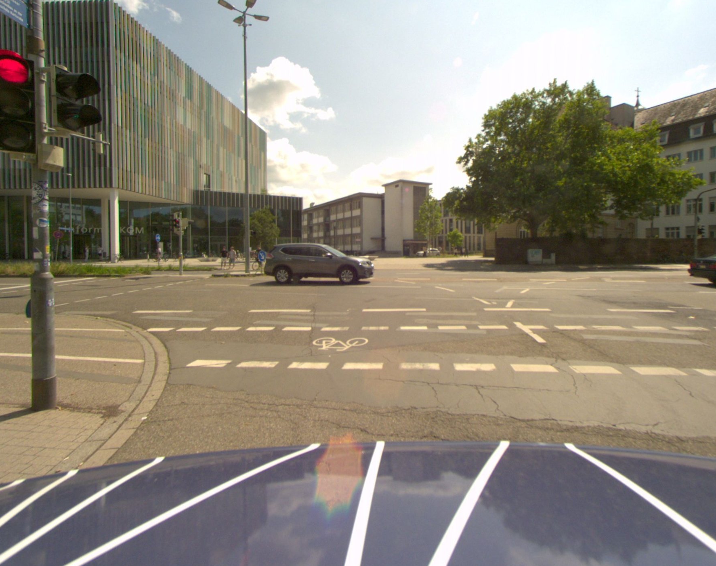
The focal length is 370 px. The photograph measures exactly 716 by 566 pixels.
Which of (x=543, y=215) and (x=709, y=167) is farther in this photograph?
(x=709, y=167)

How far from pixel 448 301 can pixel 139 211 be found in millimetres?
53113

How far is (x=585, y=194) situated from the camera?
82.7ft

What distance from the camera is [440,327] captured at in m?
7.84

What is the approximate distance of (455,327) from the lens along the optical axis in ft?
25.4

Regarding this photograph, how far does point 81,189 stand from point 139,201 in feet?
32.1

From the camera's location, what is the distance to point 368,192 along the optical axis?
2543 inches

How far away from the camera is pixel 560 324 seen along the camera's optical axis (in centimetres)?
802

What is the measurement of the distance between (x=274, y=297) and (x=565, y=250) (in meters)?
28.8

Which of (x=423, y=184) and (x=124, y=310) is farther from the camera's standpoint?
(x=423, y=184)

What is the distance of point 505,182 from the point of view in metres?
29.2

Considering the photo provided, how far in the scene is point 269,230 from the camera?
39.3 metres

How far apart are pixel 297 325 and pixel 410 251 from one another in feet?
184

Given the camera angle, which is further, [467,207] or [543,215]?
[467,207]

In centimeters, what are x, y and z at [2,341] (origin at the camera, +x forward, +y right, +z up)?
(725, -646, -103)

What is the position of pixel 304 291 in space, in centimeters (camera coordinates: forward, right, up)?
(1371, -192, -28)

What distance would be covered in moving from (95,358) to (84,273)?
1785cm

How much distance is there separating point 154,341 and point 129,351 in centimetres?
70

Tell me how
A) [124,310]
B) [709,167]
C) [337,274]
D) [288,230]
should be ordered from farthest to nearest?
1. [288,230]
2. [709,167]
3. [337,274]
4. [124,310]

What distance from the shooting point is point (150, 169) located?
1807 inches

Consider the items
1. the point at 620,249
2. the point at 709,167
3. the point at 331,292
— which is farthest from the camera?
the point at 709,167

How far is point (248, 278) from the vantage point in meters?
19.2

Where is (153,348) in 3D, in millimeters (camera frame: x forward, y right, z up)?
(6663, -3482, -1108)
